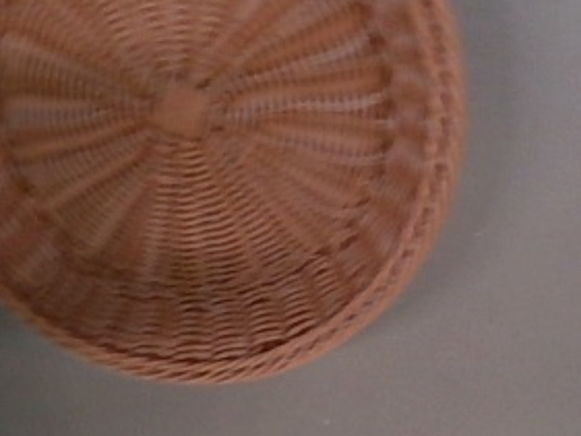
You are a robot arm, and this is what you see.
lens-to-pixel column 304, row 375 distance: 50.7 centimeters
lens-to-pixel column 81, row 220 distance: 47.9 centimeters
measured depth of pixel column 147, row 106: 45.4 centimeters
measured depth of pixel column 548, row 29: 43.2 centimeters
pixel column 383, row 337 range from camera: 49.3 centimeters
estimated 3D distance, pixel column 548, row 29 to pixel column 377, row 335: 19.7 centimeters
